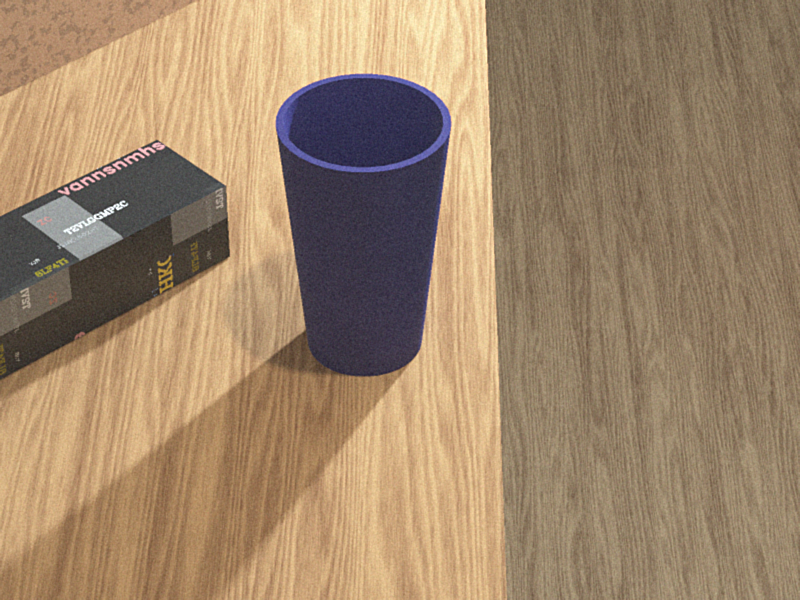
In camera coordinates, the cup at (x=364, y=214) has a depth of 806 mm.
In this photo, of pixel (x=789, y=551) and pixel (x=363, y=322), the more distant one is pixel (x=789, y=551).
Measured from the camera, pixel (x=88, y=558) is 786 mm away.
